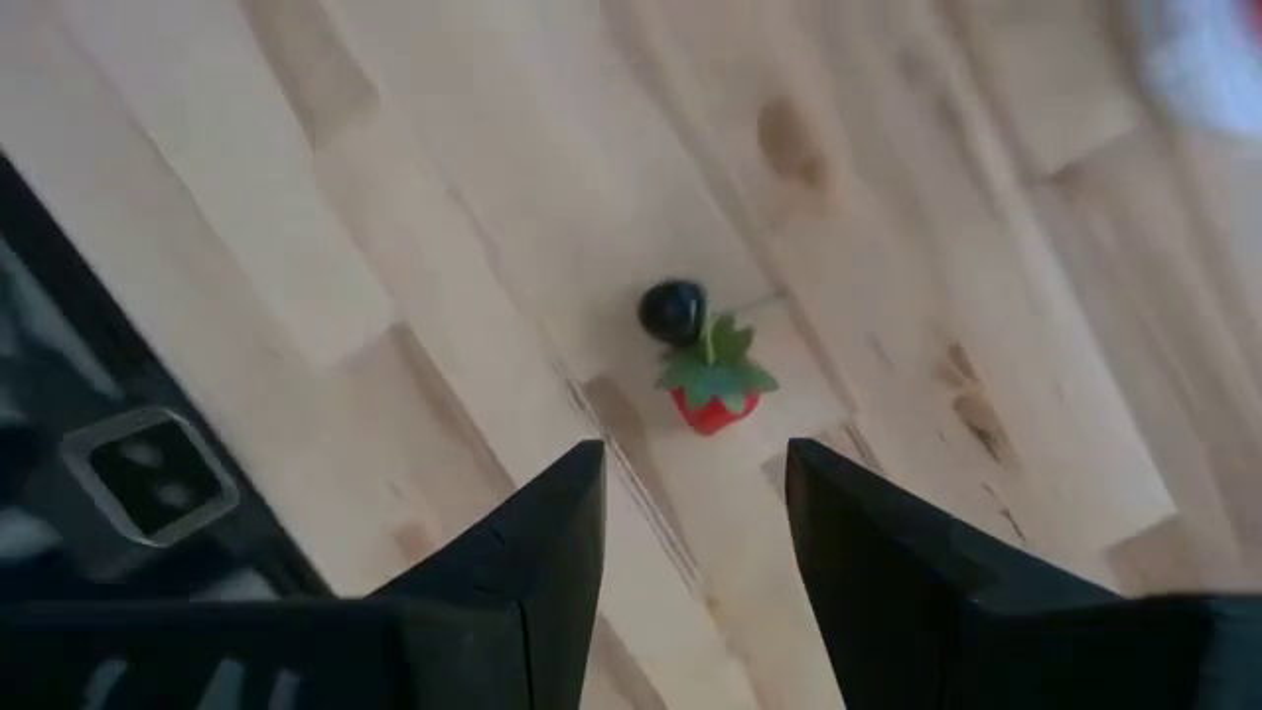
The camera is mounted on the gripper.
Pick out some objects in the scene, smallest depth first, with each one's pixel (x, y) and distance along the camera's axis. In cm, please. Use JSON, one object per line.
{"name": "red toy strawberry", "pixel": [712, 381], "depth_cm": 22.6}
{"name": "black round object", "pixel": [673, 312], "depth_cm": 22.8}

